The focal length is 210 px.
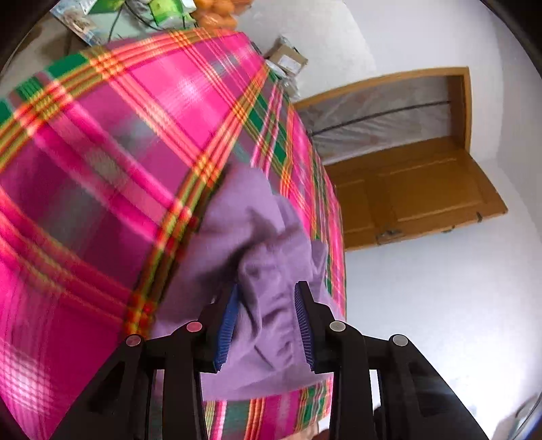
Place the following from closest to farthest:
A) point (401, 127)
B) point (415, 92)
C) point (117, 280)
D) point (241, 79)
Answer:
point (117, 280) < point (241, 79) < point (415, 92) < point (401, 127)

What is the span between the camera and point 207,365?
6.3 cm

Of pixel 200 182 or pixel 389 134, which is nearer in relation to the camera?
pixel 200 182

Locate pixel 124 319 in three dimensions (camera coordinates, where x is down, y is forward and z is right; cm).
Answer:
(5.2, 9.4, -8.6)

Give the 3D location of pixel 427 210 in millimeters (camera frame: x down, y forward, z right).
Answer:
(-148, 1148, 1097)

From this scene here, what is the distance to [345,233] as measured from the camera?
1.43 metres

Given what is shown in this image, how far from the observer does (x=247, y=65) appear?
322 millimetres

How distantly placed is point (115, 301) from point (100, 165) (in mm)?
84

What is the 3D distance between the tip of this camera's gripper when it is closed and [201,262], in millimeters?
45

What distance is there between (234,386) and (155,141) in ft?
0.66

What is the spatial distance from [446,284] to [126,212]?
5.379ft

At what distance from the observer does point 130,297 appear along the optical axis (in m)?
0.10

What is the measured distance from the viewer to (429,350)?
0.87m

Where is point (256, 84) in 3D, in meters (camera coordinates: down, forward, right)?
(-0.293, 0.338, -0.026)

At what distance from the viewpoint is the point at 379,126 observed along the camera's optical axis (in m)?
1.56

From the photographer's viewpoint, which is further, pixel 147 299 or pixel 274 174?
pixel 274 174

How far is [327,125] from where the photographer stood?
5.431 feet

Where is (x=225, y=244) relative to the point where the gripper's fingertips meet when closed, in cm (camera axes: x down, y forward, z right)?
(-2.6, 0.3, -2.8)

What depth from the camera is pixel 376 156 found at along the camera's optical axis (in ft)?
5.67

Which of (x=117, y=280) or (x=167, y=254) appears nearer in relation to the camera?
(x=117, y=280)

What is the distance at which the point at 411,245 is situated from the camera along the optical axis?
4.337 ft

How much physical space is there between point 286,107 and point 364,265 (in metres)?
1.33

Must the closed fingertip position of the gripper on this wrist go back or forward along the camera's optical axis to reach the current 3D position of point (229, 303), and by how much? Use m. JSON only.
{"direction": "back", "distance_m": 0.031}

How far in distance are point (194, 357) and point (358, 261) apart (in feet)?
5.32

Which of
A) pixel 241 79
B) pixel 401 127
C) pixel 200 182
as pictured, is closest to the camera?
pixel 200 182

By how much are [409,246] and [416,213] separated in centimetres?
27.8

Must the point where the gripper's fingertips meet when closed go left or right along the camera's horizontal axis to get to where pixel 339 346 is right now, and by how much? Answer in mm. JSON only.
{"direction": "right", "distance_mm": 27}
